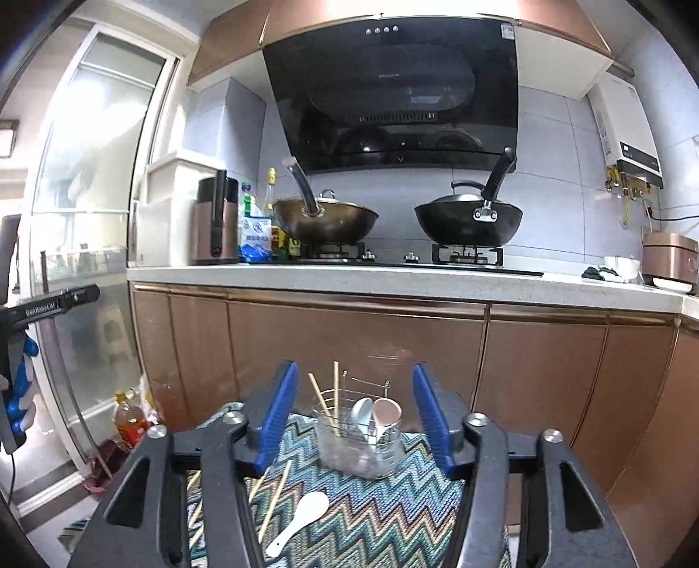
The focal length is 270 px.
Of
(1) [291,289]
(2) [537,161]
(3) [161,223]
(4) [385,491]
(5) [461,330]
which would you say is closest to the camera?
(4) [385,491]

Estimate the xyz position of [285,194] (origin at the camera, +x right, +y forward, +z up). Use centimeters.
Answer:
(-32.1, 114.1, 47.4)

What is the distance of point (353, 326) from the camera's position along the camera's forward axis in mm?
519

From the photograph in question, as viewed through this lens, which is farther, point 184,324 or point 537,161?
point 537,161

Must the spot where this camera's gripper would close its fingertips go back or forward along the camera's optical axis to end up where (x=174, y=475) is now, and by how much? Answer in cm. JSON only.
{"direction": "back", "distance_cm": 7.5}

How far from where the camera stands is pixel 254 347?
59.9 centimetres

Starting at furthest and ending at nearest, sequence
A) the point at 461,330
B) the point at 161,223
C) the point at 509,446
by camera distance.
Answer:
the point at 161,223 → the point at 461,330 → the point at 509,446

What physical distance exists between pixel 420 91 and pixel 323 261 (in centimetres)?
59.1

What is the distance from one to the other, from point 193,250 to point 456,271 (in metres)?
0.701

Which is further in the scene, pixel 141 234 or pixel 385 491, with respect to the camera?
pixel 141 234

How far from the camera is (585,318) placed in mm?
385

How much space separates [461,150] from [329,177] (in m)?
0.557

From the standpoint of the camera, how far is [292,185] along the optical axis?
1123mm

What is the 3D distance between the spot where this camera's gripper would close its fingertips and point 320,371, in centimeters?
45.2

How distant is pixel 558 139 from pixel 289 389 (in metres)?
1.327

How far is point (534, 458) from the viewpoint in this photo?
6.1 centimetres

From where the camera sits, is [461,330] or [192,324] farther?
[192,324]

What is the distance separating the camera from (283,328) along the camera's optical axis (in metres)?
0.565

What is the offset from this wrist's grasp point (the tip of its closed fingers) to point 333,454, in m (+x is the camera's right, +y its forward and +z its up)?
(-0.038, 0.272, -0.228)

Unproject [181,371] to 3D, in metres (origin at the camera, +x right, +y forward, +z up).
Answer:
(-0.558, 0.713, -0.237)

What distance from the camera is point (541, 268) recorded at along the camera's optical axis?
886 mm

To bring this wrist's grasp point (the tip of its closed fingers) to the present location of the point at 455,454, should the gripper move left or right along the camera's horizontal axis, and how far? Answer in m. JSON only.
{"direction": "right", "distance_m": 0.029}

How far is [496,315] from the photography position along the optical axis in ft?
1.450

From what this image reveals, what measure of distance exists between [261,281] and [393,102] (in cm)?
63.9

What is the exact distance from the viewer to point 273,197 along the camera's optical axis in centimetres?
91.9

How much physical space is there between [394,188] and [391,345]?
732mm

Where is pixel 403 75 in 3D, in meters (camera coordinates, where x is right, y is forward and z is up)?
(0.145, 0.605, 0.679)
